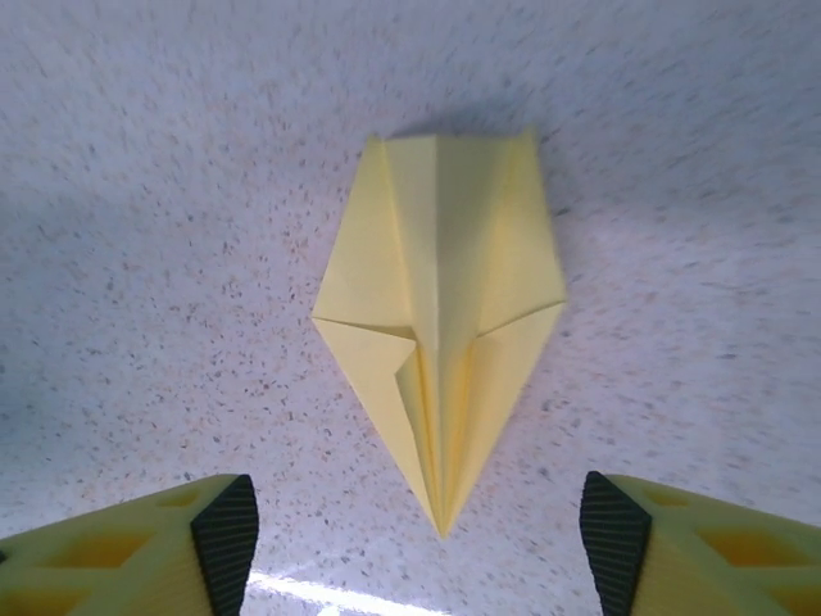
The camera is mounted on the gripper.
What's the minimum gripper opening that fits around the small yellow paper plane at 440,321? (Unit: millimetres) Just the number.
117
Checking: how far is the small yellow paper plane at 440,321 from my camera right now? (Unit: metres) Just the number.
0.223
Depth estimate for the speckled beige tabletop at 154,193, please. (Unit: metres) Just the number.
0.289
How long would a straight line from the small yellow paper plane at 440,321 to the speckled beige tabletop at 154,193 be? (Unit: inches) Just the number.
7.4
